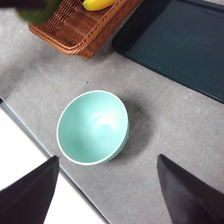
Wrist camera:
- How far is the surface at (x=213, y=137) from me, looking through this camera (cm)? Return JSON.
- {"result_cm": 30.6}
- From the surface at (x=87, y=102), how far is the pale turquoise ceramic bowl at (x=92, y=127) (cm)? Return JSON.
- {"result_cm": 4.8}
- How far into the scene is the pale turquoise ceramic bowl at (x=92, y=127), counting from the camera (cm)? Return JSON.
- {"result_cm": 37.6}
